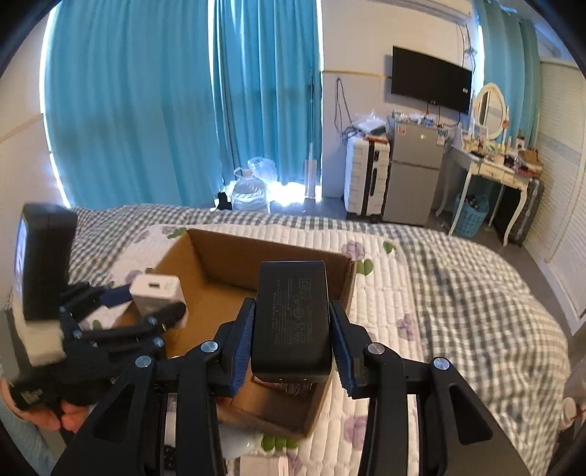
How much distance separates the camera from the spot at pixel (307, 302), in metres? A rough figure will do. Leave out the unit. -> 0.11
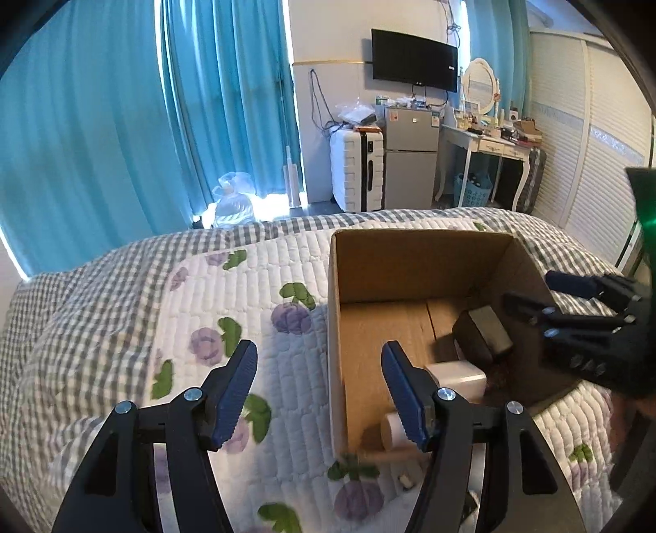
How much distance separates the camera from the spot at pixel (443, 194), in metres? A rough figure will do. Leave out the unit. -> 1.95
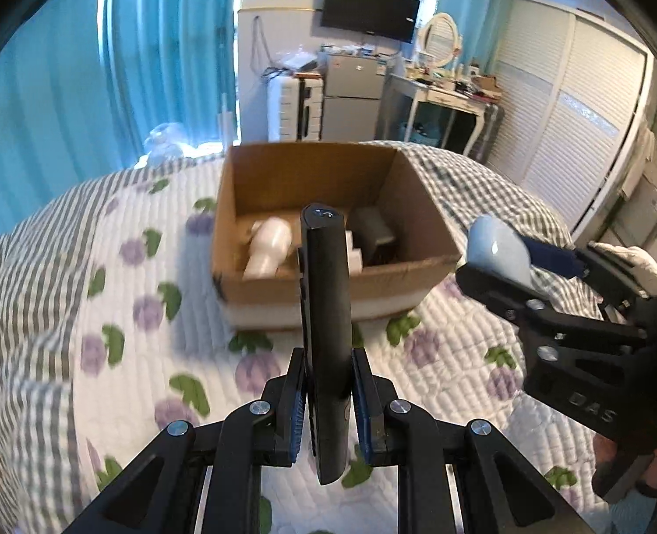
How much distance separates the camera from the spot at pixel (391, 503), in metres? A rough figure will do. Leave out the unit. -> 0.18
